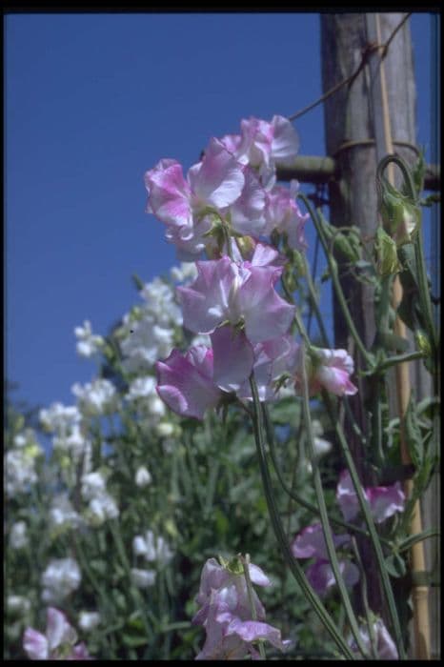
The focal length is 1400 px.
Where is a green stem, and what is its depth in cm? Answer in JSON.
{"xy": [324, 516], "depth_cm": 56.4}
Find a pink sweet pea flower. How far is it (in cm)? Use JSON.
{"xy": [235, 299], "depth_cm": 57.2}
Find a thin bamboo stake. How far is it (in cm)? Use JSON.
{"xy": [404, 366], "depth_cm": 82.4}
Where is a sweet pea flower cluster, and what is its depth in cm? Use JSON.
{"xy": [236, 270], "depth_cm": 57.6}
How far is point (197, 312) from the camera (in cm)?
57.7
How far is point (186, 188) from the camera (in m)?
0.613
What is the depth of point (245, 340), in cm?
57.6
